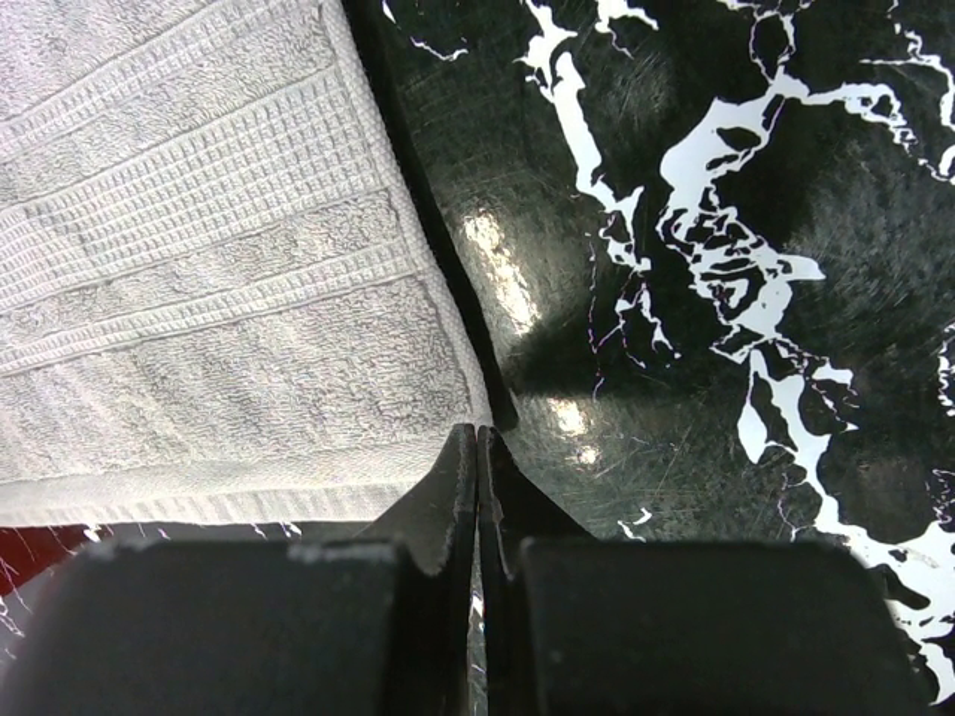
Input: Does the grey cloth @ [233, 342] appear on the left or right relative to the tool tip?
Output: left
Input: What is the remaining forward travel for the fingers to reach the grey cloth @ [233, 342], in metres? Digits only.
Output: 0.048
